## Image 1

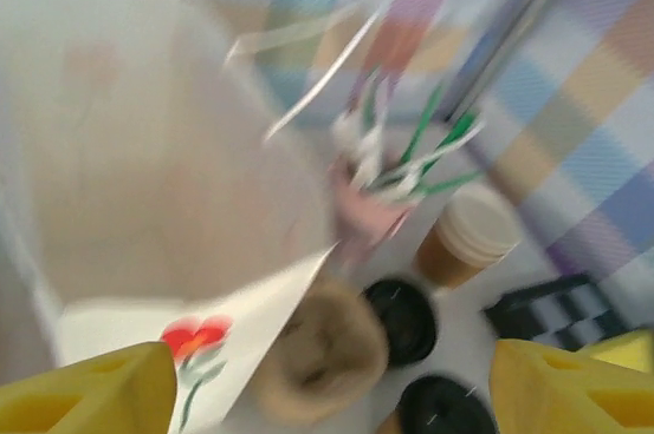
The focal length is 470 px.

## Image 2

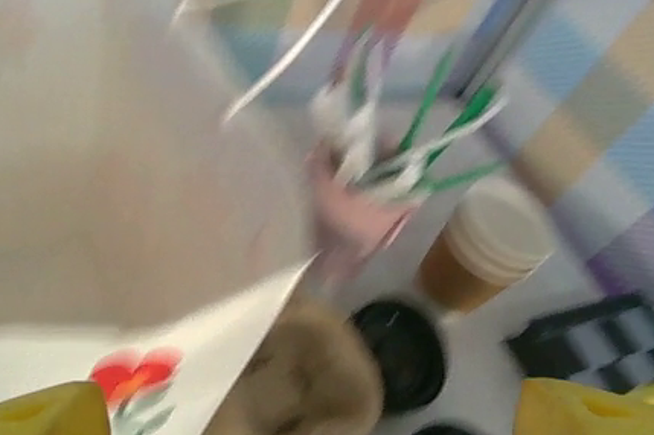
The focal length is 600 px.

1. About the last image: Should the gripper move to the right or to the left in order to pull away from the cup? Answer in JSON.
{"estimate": "left"}
